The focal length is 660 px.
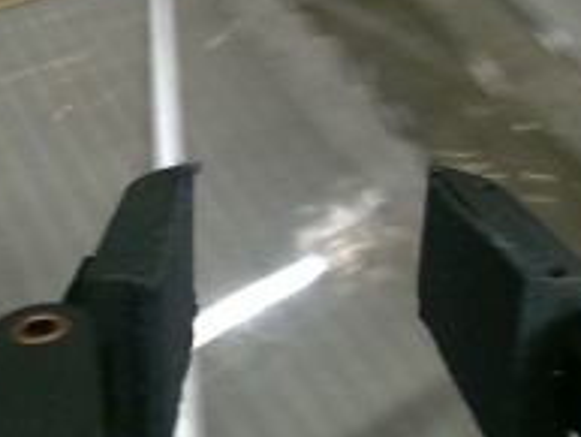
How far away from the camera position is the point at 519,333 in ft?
0.25

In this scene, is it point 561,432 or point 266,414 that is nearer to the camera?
point 561,432

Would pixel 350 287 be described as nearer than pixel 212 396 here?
No

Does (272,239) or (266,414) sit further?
(272,239)

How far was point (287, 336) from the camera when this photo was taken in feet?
0.68

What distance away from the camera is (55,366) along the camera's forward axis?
0.06 meters

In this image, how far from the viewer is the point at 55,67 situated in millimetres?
240

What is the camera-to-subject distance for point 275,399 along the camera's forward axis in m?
0.20

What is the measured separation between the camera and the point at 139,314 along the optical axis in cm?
7.2

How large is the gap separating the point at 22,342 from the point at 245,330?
14.1cm

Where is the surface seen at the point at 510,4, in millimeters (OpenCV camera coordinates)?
(64, -62, 191)

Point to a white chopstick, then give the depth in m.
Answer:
[161,43], 0.255 m

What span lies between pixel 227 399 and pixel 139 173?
0.08 m

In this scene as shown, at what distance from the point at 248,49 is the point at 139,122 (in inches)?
2.24

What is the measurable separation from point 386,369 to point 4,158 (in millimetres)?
144

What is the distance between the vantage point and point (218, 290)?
0.21 m

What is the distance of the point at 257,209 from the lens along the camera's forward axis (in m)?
0.23

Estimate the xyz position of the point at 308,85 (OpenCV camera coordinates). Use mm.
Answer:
(7, -51, 251)
